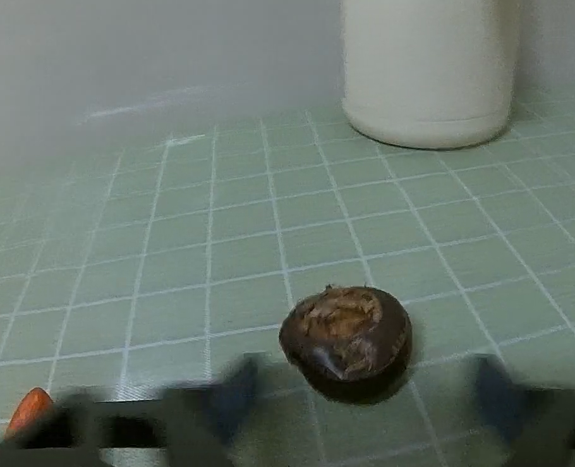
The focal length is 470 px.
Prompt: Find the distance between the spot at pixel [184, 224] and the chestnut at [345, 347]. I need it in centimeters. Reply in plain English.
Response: In the real scene, the spot at pixel [184, 224] and the chestnut at [345, 347] are separated by 15.4 centimeters, point to point.

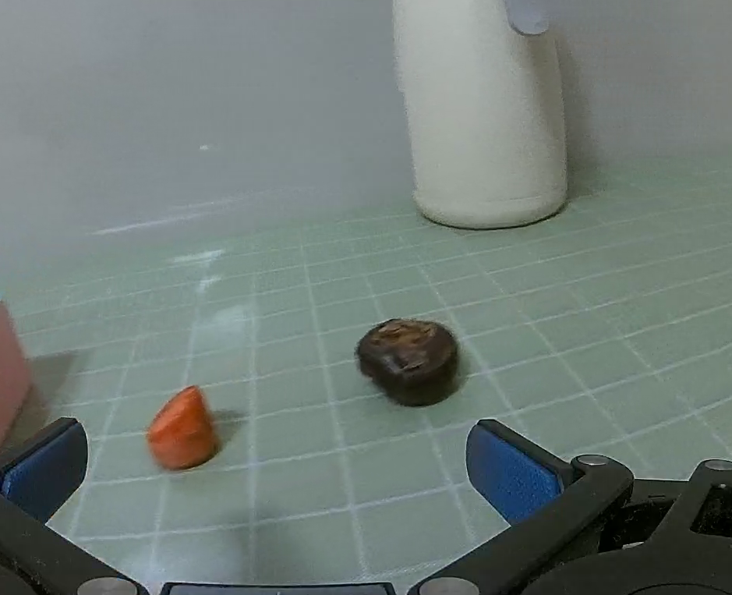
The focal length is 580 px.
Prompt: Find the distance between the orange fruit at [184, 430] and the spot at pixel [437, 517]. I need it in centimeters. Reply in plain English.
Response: In the real scene, the orange fruit at [184, 430] and the spot at pixel [437, 517] are separated by 10.8 centimeters, point to point.

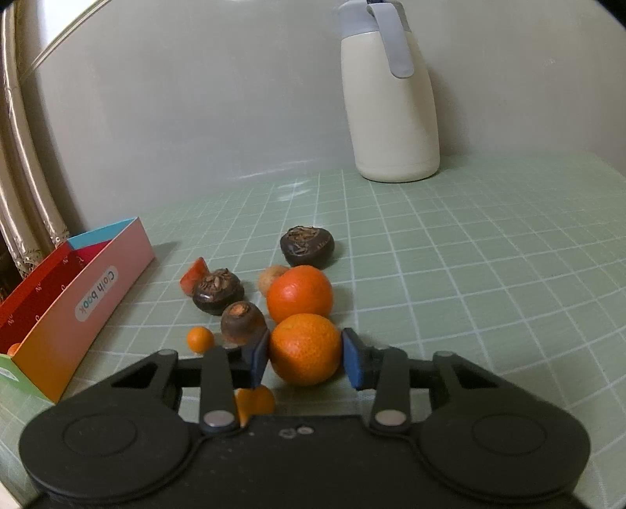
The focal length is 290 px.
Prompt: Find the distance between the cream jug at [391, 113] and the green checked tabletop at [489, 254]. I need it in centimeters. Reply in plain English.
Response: In the real scene, the cream jug at [391, 113] and the green checked tabletop at [489, 254] are separated by 21.8 centimeters, point to point.

